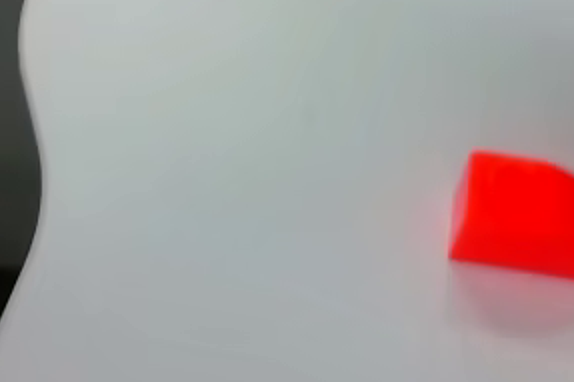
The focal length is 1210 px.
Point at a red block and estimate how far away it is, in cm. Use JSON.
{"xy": [535, 215], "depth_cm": 23.1}
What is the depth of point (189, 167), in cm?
24.9
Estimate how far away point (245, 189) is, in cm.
24.7
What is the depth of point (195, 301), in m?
0.235
